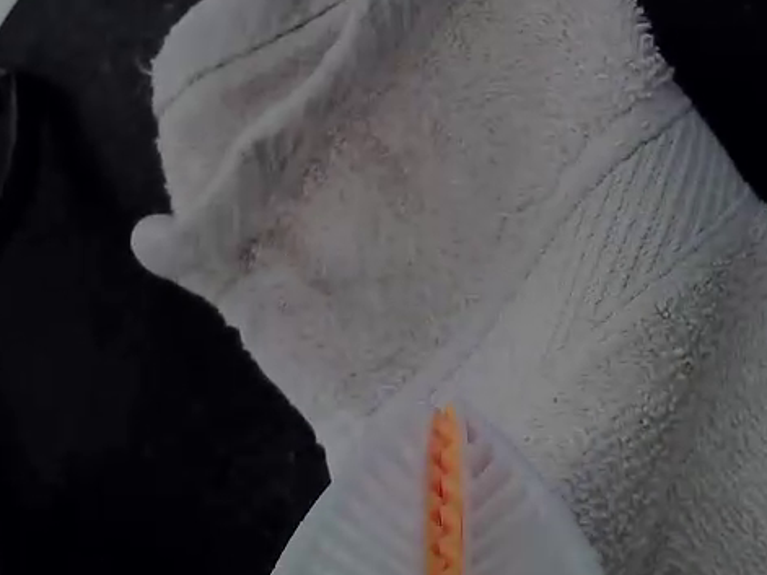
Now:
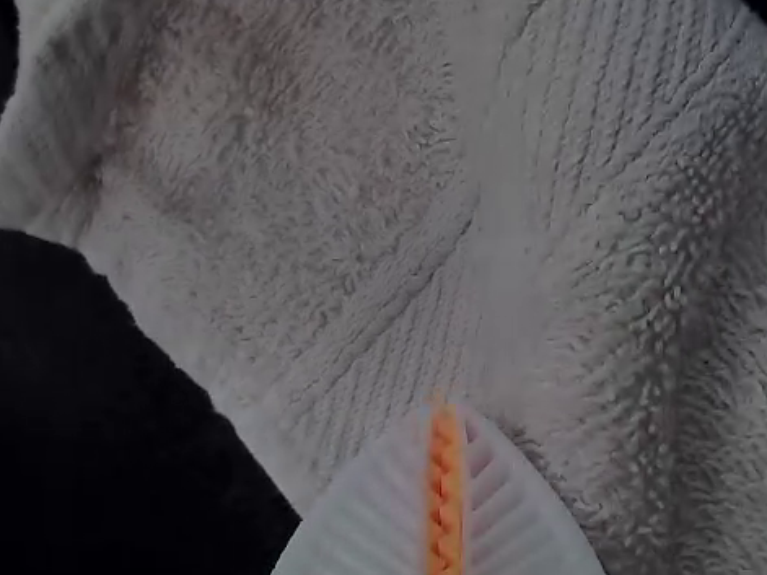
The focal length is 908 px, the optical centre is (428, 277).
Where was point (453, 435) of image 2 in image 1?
moved
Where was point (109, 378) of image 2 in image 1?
[171, 439]
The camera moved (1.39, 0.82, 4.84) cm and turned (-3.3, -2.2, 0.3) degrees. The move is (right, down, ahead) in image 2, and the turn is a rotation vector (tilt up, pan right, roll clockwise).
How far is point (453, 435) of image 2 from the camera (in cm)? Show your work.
Same point in image 1: it moved, so can't triangulate
Estimated depth ≈ 12.1 cm
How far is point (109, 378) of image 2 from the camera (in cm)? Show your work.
Same point in image 1: (171, 439)
Lens distortion: too large to triangulate
Estimated depth ≈ 21.6 cm
